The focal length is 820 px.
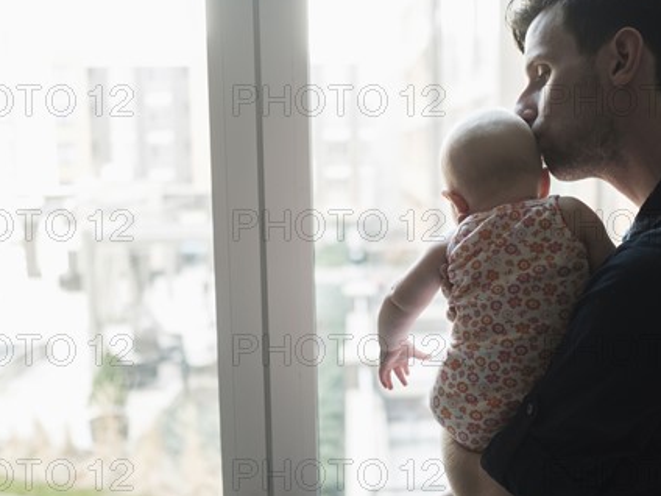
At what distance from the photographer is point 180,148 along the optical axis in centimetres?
144

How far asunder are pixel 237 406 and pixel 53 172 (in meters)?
0.52

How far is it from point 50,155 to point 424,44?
68 centimetres

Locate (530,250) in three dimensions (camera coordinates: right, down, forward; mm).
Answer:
(268, 3, 1079)

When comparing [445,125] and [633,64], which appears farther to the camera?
[445,125]

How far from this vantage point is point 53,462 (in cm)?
149

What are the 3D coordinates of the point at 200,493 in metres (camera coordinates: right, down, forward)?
(-0.24, 0.45, 1.50)

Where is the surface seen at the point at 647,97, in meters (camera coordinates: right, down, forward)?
(0.44, -0.21, 1.10)

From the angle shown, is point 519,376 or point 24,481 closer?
point 519,376

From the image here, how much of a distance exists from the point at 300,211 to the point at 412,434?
1.52ft

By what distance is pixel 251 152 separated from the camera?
1414mm

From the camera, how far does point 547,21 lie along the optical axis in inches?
46.0

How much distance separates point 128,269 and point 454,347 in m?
0.63

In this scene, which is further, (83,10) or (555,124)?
(83,10)

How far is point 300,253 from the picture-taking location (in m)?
1.43

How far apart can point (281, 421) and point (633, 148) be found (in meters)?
0.76

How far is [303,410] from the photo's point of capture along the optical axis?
146 centimetres

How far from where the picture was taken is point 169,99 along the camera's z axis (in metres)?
1.44

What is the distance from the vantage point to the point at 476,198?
1.16 m

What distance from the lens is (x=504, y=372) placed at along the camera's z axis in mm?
1063

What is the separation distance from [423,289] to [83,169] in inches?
25.5
